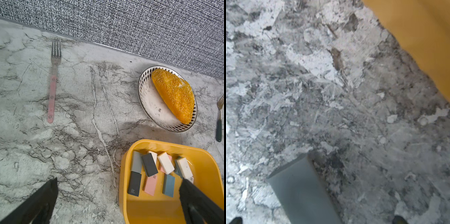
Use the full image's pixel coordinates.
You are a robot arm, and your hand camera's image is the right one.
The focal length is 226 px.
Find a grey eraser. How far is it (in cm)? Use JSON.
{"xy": [306, 201], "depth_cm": 12.5}
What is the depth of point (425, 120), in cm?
13.7
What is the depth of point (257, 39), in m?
0.132
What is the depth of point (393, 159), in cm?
13.7
